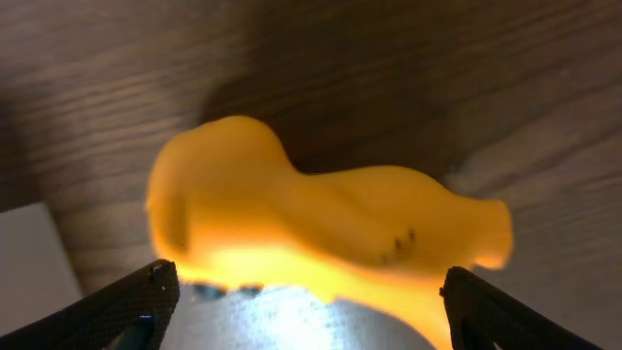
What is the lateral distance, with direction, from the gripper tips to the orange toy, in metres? Left: 0.020 meters.
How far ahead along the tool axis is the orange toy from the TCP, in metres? 0.026 meters.
